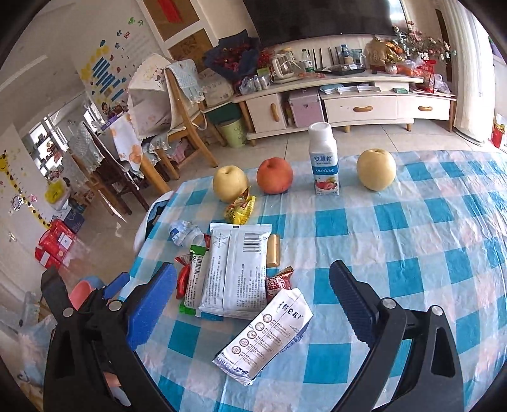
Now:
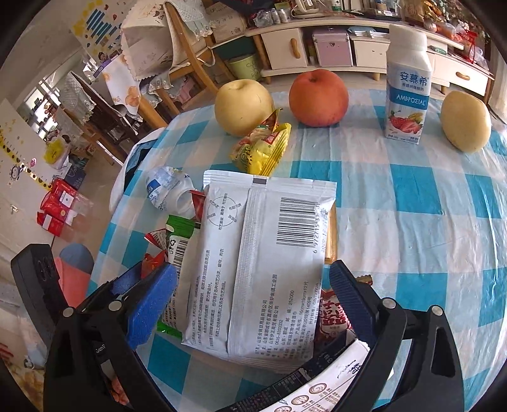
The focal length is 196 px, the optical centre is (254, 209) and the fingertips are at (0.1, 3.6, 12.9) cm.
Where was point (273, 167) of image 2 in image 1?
[246, 220]
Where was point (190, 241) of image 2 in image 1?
[204, 257]
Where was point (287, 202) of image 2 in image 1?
[247, 234]
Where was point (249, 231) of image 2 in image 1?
[231, 248]
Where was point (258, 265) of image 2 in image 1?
[235, 261]
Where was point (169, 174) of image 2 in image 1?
[184, 225]
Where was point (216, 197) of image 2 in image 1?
[216, 234]
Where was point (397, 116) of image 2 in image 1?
[319, 181]
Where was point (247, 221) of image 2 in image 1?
[230, 244]
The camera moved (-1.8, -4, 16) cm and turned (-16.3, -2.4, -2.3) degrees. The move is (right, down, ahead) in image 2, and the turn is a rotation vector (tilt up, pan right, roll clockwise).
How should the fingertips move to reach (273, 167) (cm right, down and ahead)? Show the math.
Match in image 1: (246, 220)
Lens distortion: too large to triangulate
Depth ≈ 18.7 cm
Right of the camera ≈ 1.8 cm
Down from the camera ≈ -4.2 cm
Offset = (right, down, depth) - fingertips = (1.8, -4.2, 18.7) - (0.1, 3.6, 12.9) = (1.7, -7.8, 5.8) cm
Is that point where the fingertips would close? no
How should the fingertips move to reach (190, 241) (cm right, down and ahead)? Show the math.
Match in image 1: (204, 257)
Lens distortion: small
With the camera's turn undone = (204, 257) rotated by (16.3, 2.4, 2.3) degrees = (213, 198)
Disparity in y = 198 - 241 = -43 px
Pixels from centre = 198 - 209 = -11 px
Depth = (focal length · move down - pixels from centre · move ahead) / disparity = (196 · (-4) - (-11) · 16) / (-43) = (-784 - (-176)) / (-43) = -608 / (-43) = 14.1 cm
Right of the camera ≈ -4.9 cm
Down from the camera ≈ 2.4 cm
Offset = (right, down, depth) - fingertips = (-4.9, 2.4, 14.1) - (0.1, 3.6, 12.9) = (-5.0, -1.2, 1.2) cm
Is that point where the fingertips would close? maybe
